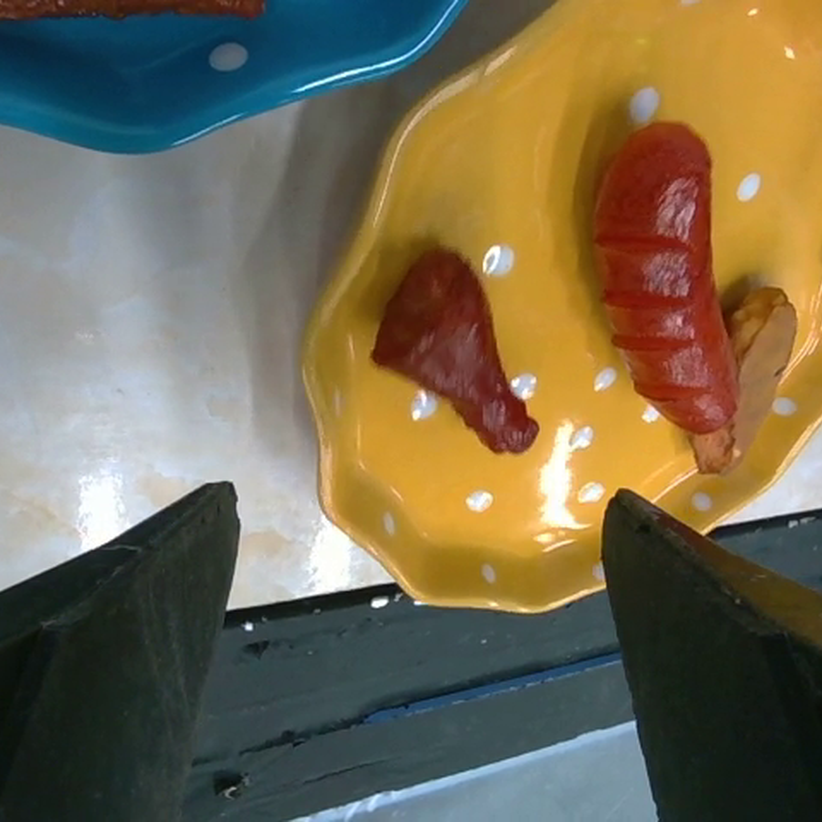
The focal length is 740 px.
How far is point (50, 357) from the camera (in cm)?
16.6
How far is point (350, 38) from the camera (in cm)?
13.5
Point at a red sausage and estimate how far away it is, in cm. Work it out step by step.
Pixel: (649, 221)
Edge pixels: (603, 288), (711, 274)
Apparent size = sqrt((711 - 603)**2 + (288 - 274)**2) = 109 px
Physical size ~ 2.6 cm
Depth = focal length * physical size / apparent size = 740 * 2.6 / 109 = 17.7 cm
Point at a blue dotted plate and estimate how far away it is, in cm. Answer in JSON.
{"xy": [131, 84], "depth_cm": 12.6}
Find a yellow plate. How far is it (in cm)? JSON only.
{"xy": [792, 77], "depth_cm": 19.1}
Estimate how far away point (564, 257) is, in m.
0.196
